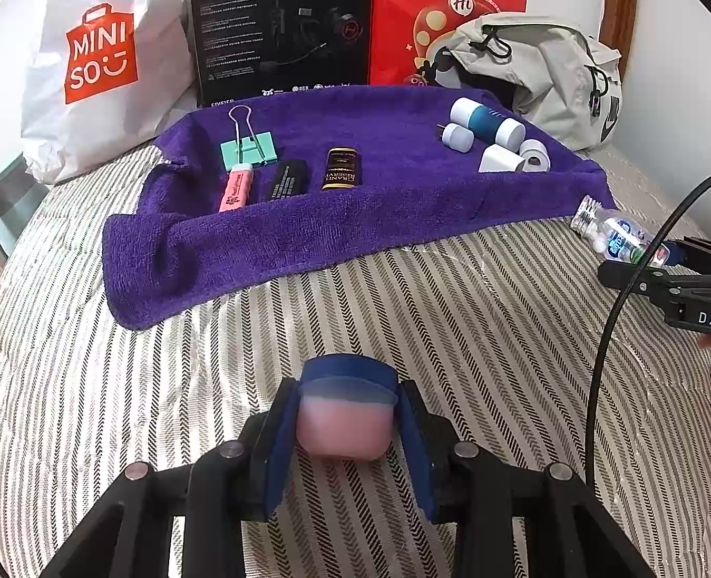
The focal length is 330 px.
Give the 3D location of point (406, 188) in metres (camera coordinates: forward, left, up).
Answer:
(0.160, -0.026, 0.052)

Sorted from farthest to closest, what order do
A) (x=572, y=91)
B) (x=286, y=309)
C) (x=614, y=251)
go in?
(x=572, y=91) → (x=614, y=251) → (x=286, y=309)

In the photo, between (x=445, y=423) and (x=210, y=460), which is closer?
(x=210, y=460)

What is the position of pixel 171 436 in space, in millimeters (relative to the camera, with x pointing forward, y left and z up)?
(107, 76, -60)

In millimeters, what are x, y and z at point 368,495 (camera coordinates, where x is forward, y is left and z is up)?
(98, -5, -73)

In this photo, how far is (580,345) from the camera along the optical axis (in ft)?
0.465

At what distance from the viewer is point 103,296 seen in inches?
6.05

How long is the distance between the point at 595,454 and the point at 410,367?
10.1cm

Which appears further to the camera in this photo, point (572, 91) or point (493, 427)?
point (572, 91)

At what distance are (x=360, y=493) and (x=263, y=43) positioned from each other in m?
0.423

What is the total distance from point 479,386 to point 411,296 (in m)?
0.056

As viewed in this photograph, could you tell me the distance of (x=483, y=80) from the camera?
1.117 feet

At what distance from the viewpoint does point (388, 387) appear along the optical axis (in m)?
0.109

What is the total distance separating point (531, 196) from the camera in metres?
0.194

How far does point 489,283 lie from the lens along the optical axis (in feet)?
0.552

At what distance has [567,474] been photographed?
0.060 m

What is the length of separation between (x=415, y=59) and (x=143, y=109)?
0.325 m

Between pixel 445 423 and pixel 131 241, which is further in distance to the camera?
pixel 131 241

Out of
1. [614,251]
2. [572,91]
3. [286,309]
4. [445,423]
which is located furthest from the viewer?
[572,91]

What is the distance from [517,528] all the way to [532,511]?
0.168ft

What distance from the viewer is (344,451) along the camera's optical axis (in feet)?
0.328

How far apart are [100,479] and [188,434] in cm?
5.2

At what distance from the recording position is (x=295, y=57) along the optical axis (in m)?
0.313
